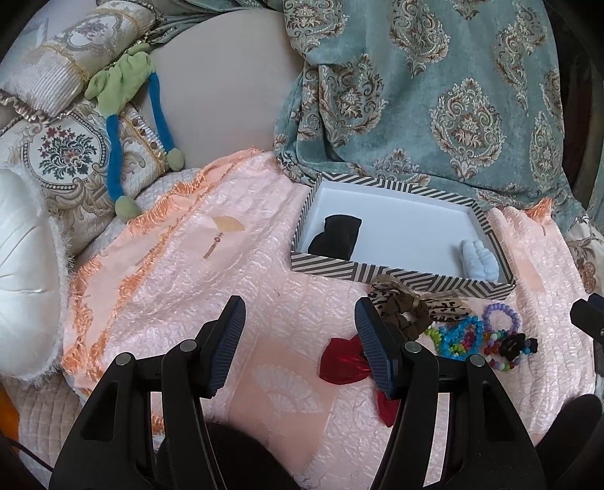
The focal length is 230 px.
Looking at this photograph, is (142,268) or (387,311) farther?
(142,268)

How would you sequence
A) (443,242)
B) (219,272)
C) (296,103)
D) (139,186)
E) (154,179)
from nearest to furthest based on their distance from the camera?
(219,272), (443,242), (296,103), (139,186), (154,179)

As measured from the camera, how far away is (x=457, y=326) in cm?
21.1

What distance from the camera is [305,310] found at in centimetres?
25.4

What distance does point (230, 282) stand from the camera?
0.259m

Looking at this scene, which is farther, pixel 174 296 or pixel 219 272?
pixel 219 272

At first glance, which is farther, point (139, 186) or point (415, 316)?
point (139, 186)

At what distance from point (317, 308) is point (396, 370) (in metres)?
0.194

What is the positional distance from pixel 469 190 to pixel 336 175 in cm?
33.1

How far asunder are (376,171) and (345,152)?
3.32 inches

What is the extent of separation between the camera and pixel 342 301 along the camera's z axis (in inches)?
10.35

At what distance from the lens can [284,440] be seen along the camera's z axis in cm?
15.6

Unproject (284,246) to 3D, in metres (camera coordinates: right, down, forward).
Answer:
(-0.020, -0.001, 0.315)

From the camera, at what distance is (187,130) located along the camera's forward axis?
1.986ft

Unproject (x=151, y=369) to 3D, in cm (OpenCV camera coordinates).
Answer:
(-5.4, 4.5, 6.4)

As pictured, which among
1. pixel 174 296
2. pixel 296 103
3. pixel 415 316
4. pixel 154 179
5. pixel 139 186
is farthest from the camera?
pixel 154 179

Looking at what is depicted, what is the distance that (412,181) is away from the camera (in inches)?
17.74

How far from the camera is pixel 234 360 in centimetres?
20.8

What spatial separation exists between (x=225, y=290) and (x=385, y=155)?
1.450 ft

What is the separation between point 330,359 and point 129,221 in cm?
45.1

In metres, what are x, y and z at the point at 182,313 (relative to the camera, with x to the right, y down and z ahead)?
(-0.126, 0.072, 0.223)

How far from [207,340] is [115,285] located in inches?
13.23

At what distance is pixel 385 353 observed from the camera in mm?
72
